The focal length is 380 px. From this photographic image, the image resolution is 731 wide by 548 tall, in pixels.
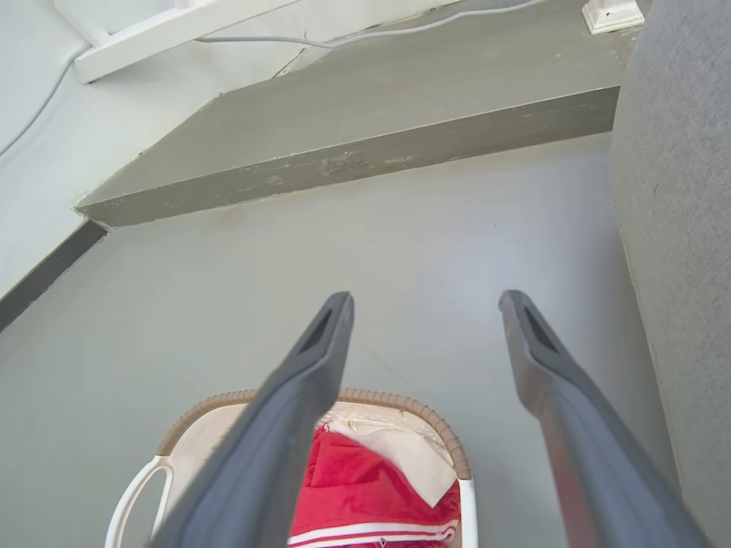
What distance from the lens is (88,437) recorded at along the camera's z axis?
581 millimetres

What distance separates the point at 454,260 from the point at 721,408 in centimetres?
33.9

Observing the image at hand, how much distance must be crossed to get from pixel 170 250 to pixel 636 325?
0.742 m

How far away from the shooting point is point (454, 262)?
0.475 m

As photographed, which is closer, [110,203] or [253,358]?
[253,358]

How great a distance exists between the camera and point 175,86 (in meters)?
0.761

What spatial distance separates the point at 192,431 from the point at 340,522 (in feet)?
0.515

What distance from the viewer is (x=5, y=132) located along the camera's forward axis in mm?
656

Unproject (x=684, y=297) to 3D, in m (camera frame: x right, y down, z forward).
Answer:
(0.171, 0.013, 0.177)

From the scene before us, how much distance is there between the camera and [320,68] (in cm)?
70.4

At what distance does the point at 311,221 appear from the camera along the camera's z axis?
24.22 inches

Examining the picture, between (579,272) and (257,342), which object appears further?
(257,342)

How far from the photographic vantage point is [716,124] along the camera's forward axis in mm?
148

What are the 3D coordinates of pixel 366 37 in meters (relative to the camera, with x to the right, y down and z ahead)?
(0.002, -0.435, 0.679)

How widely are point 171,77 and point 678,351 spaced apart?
0.888 metres

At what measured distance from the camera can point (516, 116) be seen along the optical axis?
47.6 centimetres

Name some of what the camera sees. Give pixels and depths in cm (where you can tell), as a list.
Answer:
- basket (398, 402): 27.6 cm
- raised floor step (384, 152): 56.3 cm
- cable (18, 137)
